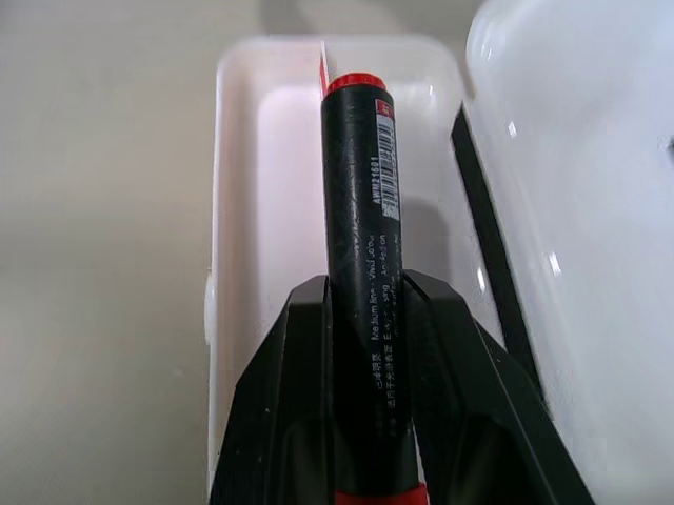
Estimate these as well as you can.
Input: Range to the spot at pixel (350, 248) in metres?
Output: Its depth is about 0.092 m.
Input: For this image, is the spot at pixel (411, 412) less than 0.1 m away from the camera? Answer yes or no.
Output: Yes
Input: How far is the spot at pixel (350, 248) from the spot at pixel (449, 159) in metres?
Output: That's roughly 0.077 m.
Input: Work out whether the spot at pixel (340, 214) or the spot at pixel (449, 159) is the more distant one.
Output: The spot at pixel (449, 159) lies farther out.
